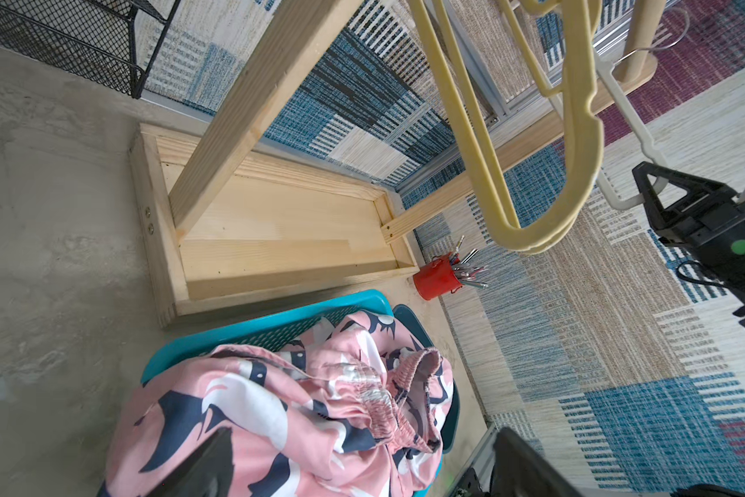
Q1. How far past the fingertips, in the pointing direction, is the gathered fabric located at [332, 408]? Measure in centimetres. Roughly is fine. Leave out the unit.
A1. 10

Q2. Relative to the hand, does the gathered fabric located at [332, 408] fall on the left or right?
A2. left

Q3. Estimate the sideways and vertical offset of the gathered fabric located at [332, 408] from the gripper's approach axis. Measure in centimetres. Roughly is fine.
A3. left by 3, then down by 13

